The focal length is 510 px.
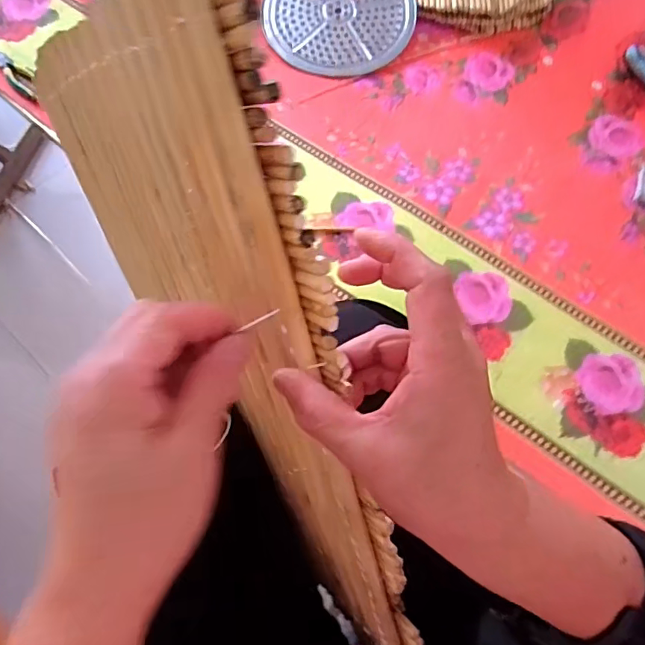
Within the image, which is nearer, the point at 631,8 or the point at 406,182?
the point at 406,182

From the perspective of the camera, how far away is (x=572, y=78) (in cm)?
103.0

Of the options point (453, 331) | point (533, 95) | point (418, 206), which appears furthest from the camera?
point (533, 95)

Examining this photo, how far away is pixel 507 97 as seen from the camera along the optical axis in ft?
3.298

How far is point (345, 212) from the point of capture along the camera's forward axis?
899 mm

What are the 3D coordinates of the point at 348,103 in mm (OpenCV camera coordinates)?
(52, -440, 1003)

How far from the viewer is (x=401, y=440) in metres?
0.217

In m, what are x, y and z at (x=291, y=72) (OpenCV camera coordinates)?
(-0.064, -0.518, 1.028)

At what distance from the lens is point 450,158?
0.955 m

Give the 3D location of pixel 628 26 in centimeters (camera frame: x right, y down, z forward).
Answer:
(65.7, -63.8, 108.7)

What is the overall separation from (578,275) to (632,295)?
9.3 cm

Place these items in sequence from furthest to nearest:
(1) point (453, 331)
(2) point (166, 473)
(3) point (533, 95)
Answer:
(3) point (533, 95) → (1) point (453, 331) → (2) point (166, 473)

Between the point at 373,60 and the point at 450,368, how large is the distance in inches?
39.46

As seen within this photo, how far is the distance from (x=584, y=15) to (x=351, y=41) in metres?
0.519

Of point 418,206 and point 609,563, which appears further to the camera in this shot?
point 418,206

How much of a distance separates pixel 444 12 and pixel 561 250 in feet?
1.911

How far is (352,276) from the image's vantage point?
25.8cm

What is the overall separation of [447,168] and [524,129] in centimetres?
18.0

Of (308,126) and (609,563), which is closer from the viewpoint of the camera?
(609,563)

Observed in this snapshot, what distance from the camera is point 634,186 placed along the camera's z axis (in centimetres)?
92.4

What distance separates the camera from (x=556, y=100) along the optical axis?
3.309 ft

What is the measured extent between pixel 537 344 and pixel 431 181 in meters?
0.344

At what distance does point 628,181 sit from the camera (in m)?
0.931
